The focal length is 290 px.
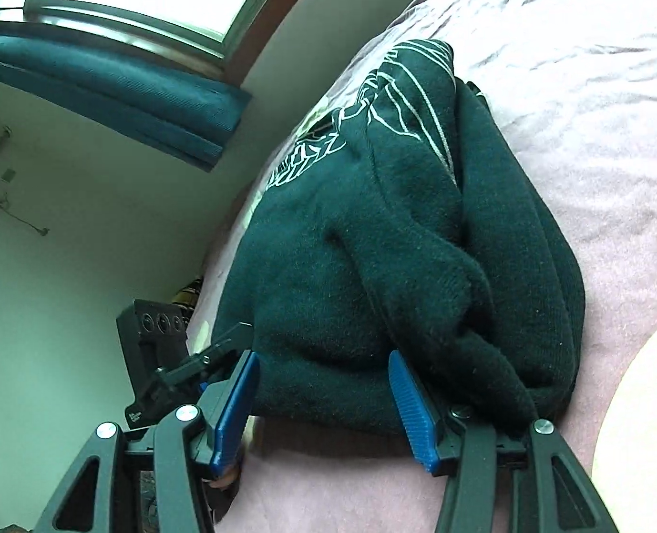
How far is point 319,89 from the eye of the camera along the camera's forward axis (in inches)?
27.90

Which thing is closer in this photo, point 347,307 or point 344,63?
point 347,307

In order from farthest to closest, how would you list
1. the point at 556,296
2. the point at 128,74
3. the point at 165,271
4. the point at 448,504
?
the point at 165,271 > the point at 128,74 > the point at 556,296 > the point at 448,504

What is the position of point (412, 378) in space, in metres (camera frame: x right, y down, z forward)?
(0.027, 0.036, 0.087)

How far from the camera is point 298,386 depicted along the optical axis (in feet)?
0.469

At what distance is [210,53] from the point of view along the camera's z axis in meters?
0.679

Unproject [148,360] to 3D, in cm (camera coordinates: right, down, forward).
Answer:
(-15.3, 7.7, 20.4)

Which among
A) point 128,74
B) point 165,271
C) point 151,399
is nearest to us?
point 151,399

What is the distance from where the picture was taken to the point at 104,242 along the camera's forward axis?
108.0cm

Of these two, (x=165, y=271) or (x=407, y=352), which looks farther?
(x=165, y=271)

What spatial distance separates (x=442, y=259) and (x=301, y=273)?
0.277ft

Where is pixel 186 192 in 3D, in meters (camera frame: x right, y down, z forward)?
(-0.611, -0.328, 1.139)

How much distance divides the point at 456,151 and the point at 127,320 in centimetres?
27.6

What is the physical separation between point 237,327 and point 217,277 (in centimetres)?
58.8

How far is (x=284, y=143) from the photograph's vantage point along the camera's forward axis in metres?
0.717

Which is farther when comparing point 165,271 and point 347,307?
point 165,271

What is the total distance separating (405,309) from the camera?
8.7cm

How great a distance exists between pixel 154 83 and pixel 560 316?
38.04 inches

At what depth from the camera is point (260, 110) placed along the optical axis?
0.790 m

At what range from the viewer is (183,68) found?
666 millimetres

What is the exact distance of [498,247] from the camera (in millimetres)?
91

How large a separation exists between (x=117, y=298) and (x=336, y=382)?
51.99 inches

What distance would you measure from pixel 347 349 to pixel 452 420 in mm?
64
